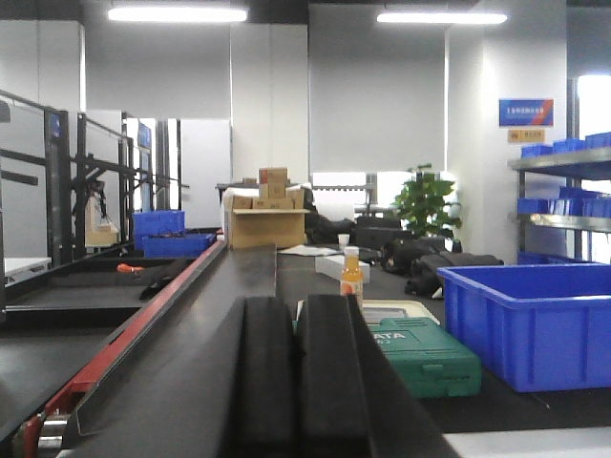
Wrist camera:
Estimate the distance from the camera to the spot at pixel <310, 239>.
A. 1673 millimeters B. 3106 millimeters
B
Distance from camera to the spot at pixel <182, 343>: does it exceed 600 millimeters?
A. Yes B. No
A
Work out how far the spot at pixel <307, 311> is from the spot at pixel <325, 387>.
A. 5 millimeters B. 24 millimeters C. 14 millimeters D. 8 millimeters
B
